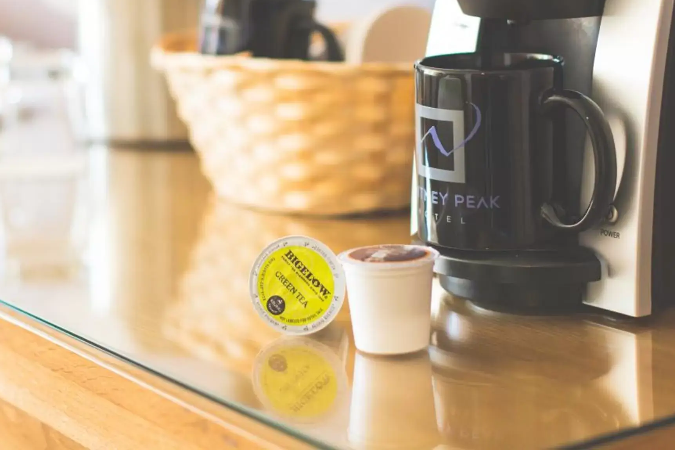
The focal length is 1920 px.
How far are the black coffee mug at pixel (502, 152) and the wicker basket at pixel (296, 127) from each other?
About 0.243 meters.
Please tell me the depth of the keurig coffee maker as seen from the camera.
About 0.952 meters.
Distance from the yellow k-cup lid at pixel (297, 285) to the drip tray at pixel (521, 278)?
About 0.112 meters.
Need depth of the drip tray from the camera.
About 0.961 meters.
